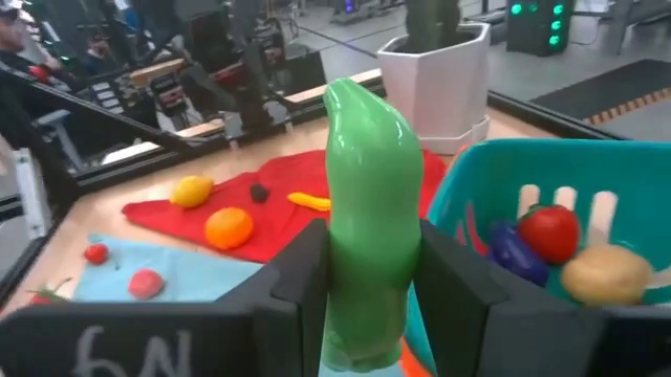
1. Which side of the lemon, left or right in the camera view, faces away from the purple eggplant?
Left.
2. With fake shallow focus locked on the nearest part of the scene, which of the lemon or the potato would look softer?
The lemon.
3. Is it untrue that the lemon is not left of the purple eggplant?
Yes.
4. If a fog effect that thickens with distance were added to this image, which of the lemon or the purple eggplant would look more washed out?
The lemon.
